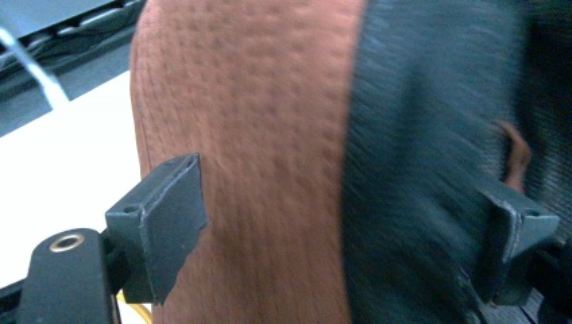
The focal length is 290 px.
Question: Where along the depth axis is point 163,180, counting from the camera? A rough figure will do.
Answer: 8 cm

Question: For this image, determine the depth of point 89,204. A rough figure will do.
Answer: 29 cm

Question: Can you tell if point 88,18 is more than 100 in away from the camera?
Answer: no

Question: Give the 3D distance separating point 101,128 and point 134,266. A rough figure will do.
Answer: 34 cm

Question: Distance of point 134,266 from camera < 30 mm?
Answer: no

